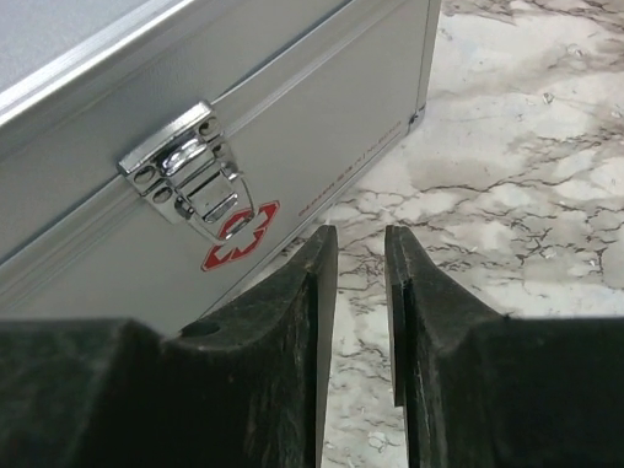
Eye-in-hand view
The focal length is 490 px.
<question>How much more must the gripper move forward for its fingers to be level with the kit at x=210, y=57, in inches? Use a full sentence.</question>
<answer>The axial distance from the jaws to the kit at x=210, y=57 is 0.9 inches.</answer>
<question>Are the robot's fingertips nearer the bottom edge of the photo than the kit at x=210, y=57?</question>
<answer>Yes.</answer>
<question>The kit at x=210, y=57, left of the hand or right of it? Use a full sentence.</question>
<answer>For alignment with the kit at x=210, y=57, the direction of travel is left.</answer>
